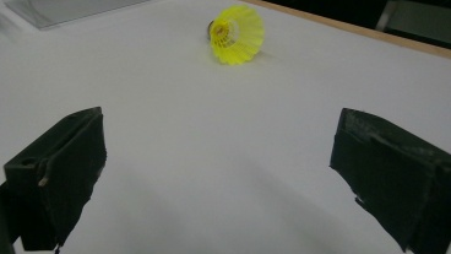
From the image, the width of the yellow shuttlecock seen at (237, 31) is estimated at 6.0 centimetres.
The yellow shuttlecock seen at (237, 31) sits 30.5 centimetres from the camera.
